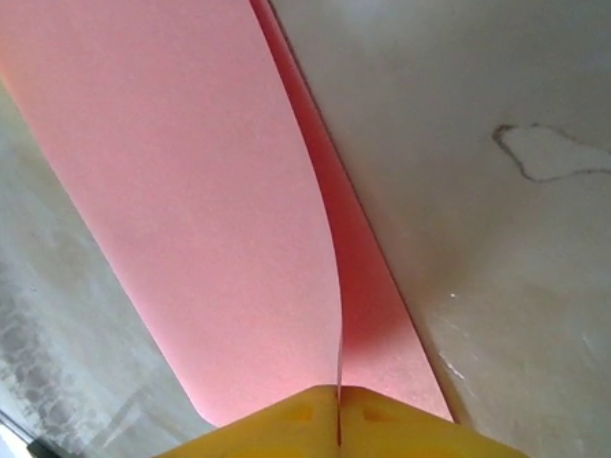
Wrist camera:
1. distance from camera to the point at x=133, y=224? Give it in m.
0.137 meters or so.
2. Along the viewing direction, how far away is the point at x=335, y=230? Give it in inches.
The point at x=335, y=230 sits about 3.5 inches away.
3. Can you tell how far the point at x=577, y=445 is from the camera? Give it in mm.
78 millimeters or so.
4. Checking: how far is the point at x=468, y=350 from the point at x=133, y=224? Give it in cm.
I'd say 9.0 centimeters.
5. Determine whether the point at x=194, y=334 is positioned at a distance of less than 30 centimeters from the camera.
Yes
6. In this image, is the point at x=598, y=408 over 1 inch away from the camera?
Yes
